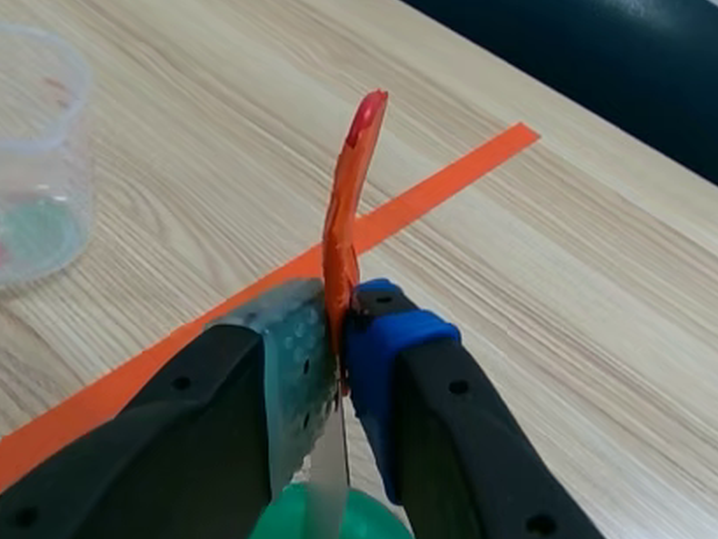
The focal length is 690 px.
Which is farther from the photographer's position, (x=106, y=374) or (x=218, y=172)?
(x=218, y=172)

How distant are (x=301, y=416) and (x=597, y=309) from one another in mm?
285

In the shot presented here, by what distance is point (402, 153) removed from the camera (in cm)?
43.5

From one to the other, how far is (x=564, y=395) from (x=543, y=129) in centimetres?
22.5

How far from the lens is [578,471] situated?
0.30 meters

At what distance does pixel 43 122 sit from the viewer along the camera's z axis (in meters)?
0.34

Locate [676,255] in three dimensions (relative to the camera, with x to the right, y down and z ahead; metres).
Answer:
(0.194, -0.009, 0.407)

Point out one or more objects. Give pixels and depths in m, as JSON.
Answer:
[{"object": "metal strip", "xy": [341, 278], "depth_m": 0.121}]

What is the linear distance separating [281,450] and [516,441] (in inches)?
1.86

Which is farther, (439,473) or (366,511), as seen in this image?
(366,511)

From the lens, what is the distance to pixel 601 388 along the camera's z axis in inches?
12.95

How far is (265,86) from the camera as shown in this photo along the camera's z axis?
1.524 feet

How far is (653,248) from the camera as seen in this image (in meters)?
0.41

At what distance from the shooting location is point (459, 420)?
0.08 metres

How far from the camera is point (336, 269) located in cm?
12.0

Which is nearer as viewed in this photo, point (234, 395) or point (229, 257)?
point (234, 395)

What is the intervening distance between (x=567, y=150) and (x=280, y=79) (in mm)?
202

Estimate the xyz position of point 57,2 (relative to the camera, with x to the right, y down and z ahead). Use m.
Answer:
(-0.211, -0.187, 0.498)
